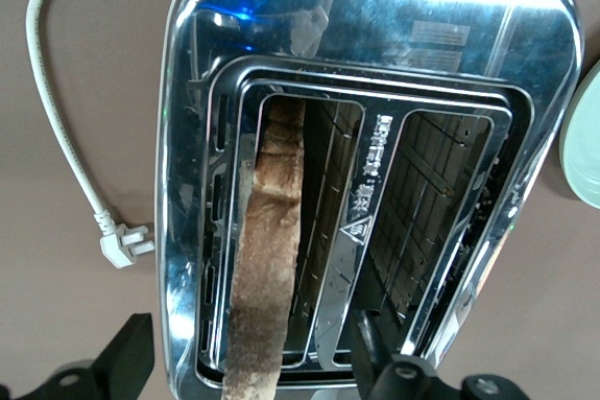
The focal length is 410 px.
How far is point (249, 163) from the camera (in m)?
0.147
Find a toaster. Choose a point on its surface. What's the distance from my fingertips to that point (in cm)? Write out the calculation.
Where the fingertips would meet: at (253, 326), depth ≈ 16.4 cm
Toaster: at (427, 43), depth ≈ 13.0 cm
Ahead = object depth - fingertip depth = 13.0 - 16.4 = -3.4 cm
Right of the fingertips ≈ 5.8 cm
Down from the fingertips ≈ -10.4 cm
Distance = √(ahead² + right² + down²) = √((-3.4)² + 5.8² + (-10.4)²) = 12.4 cm
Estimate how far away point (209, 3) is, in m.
0.119
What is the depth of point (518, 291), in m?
0.469
